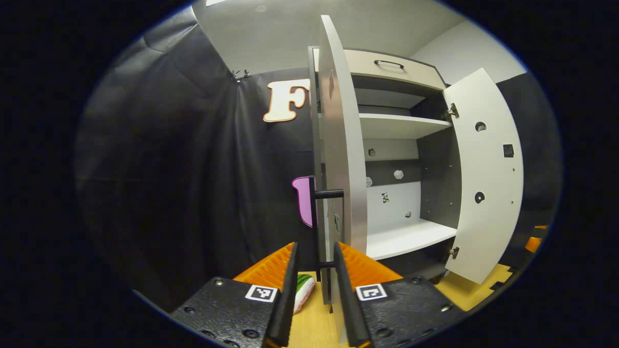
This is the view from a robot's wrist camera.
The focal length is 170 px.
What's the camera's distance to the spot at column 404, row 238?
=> The depth is 47.2 centimeters.
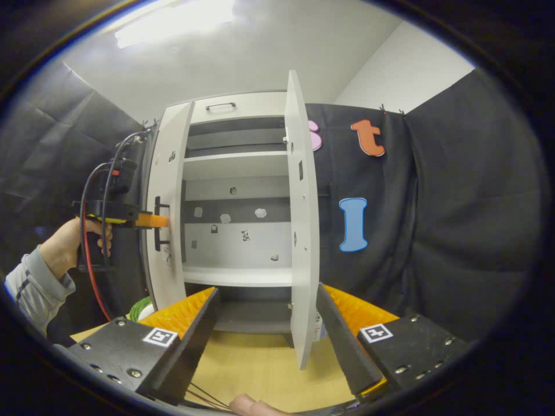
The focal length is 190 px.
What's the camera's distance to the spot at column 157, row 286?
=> The depth is 41.7 centimeters.
